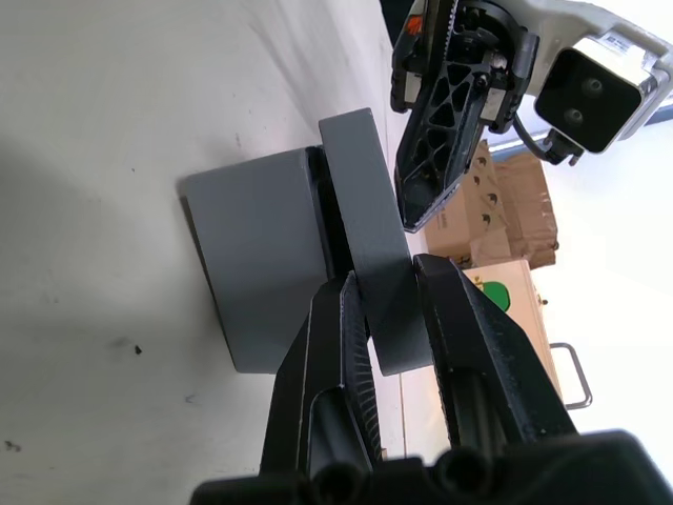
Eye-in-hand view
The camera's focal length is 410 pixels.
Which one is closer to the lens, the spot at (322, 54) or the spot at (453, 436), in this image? the spot at (453, 436)
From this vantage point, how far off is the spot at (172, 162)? 124 millimetres
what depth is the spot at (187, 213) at 126 millimetres
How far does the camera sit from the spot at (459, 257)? 596 millimetres
